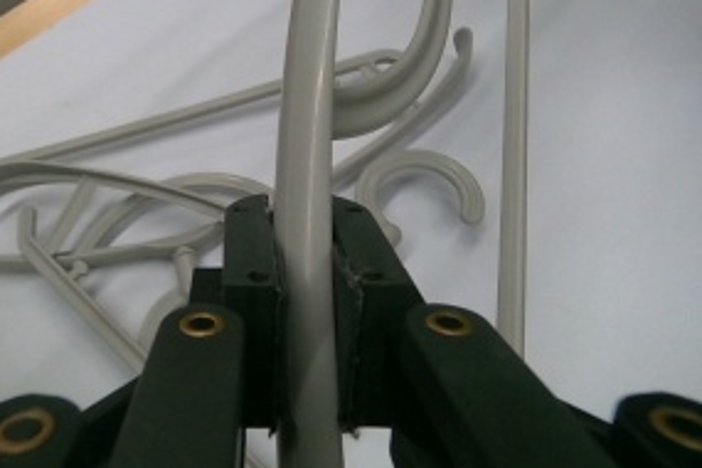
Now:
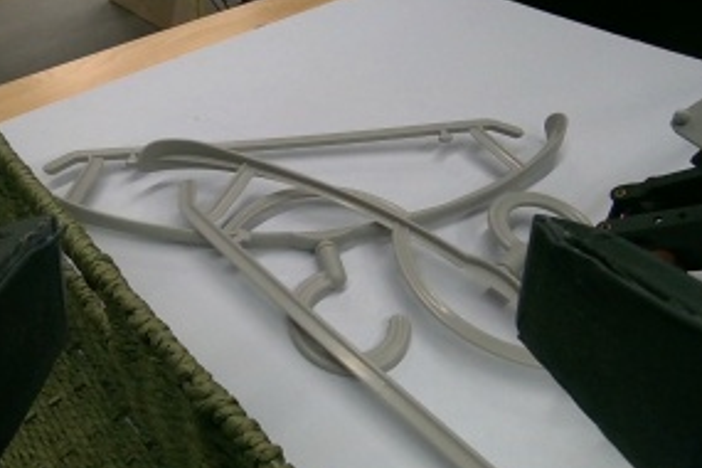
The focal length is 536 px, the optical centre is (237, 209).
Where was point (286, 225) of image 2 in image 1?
[142, 233]
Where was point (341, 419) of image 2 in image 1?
hidden
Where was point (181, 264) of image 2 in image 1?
[35, 298]
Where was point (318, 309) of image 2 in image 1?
hidden
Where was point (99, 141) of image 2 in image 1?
out of view
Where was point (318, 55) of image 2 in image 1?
out of view
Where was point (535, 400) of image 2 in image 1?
hidden
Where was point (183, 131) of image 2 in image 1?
[50, 125]
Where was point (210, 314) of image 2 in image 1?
[61, 354]
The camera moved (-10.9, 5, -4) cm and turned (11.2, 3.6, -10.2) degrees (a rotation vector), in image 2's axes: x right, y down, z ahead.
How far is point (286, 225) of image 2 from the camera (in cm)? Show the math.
Match in image 1: (142, 233)
Lens distortion: small
Corrected for the turn = (142, 233) rotated by (-11.2, -3.6, 10.2) degrees = (92, 320)
Shift in x = 92 - 286 = -194 px
Pixels from centre = 92 - 237 = -145 px
Depth = (focal length * move right - pixels from centre * move ahead) / shift = (536 * (-10.9) - (-145) * (-4)) / (-194) = (-5842.4 - 580) / (-194) = -6422.4 / (-194) = 33.1 cm
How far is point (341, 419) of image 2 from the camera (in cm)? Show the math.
Match in image 1: hidden, so can't triangulate
Estimated depth ~ 24.6 cm
